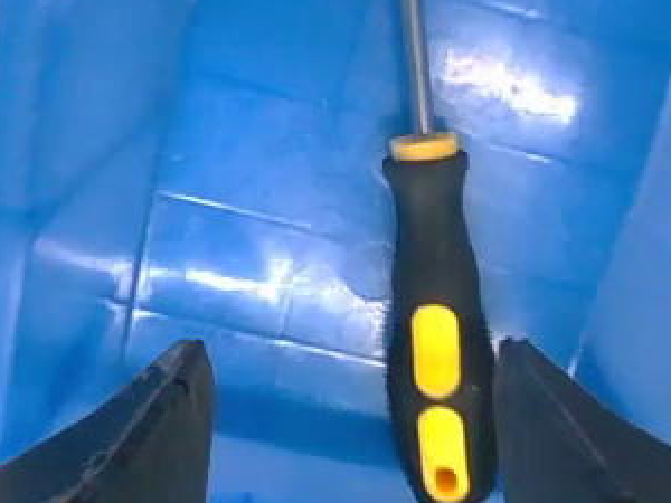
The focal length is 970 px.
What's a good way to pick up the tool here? Close the gripper around the sides of its handle and lift it gently.
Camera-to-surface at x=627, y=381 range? 239 millimetres
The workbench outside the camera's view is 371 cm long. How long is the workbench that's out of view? The workbench is 371 cm long.
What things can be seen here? A screwdriver, a blue container and two gripper fingers.
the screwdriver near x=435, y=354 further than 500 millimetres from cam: No
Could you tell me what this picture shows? A screwdriver with a black and yellow handle lies in a shiny blue plastic container, with dark gripper fingers reaching in from the bottom of the view.
